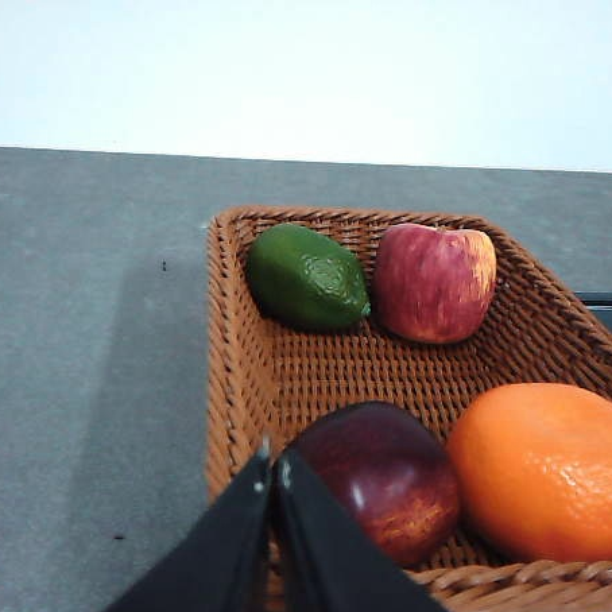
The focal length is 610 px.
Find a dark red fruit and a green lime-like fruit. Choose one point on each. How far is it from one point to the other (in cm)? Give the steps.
Dark red fruit: pixel (384, 479), depth ≈ 20.1 cm
Green lime-like fruit: pixel (305, 278), depth ≈ 35.3 cm
Offset across the image ≈ 8.0 cm
Depth offset = 35.3 - 20.1 = 15.2 cm
Straight-line distance = √(offset across the image² + depth offset²) = √(8.0² + 15.2²) = 17.2 cm
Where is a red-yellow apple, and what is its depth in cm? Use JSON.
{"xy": [434, 281], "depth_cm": 33.8}
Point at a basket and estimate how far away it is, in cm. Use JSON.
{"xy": [237, 337], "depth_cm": 27.5}
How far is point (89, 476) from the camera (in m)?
0.284
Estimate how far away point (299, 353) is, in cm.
36.1
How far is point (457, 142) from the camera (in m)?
0.737
